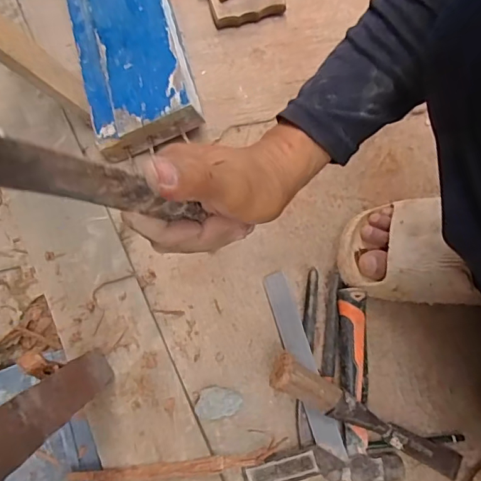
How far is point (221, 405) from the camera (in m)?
0.507
